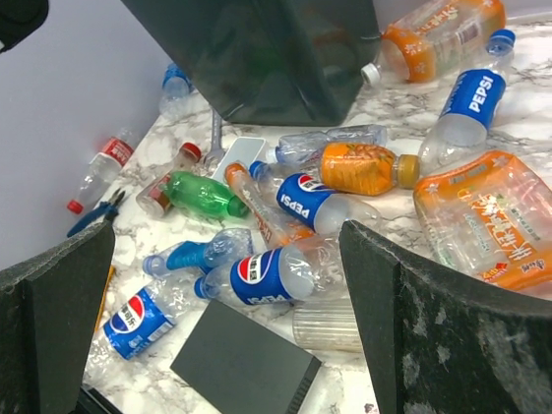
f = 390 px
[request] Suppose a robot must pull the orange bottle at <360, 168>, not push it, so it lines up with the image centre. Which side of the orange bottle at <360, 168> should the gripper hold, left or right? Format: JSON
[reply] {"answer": "left"}
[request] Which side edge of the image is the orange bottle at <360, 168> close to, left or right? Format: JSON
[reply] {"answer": "right"}
